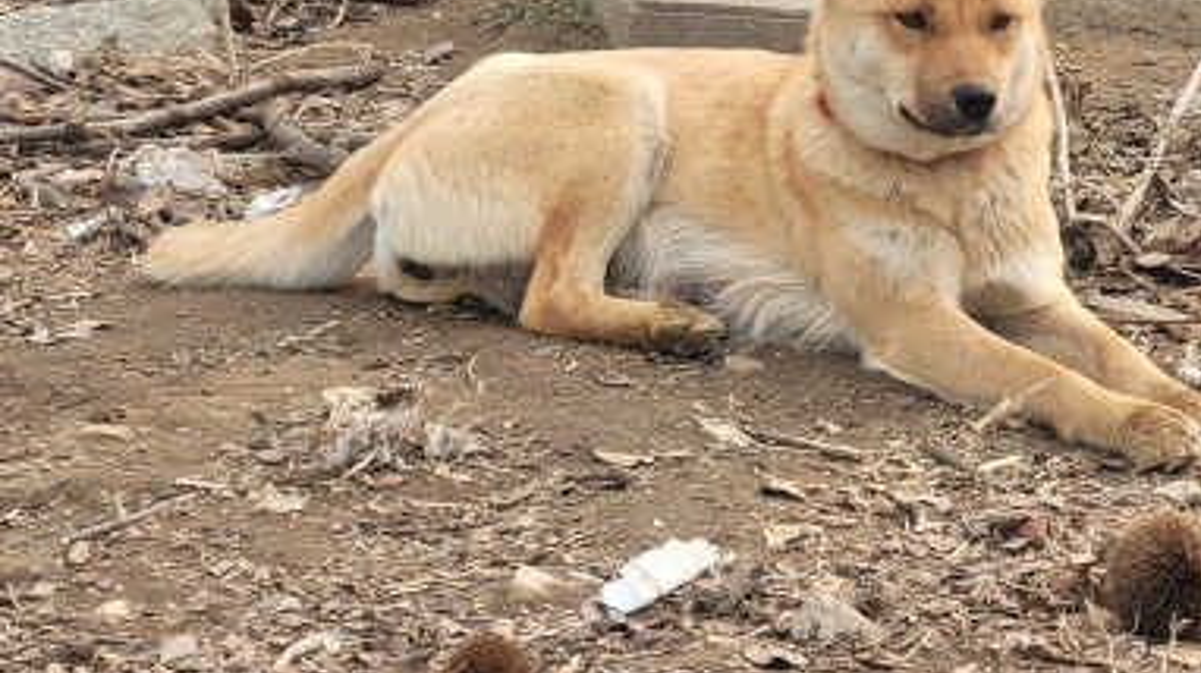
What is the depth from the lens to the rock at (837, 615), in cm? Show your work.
Opposite edges: (790, 634), (886, 634)
Real size across the line of sight ≈ 17.6 cm
Apparent size = 886 − 790 = 96 px
Focal length ≈ 1910 px
Depth = focal length × real size ÷ apparent size = 1910 × 17.6 ÷ 96 = 350.2 cm
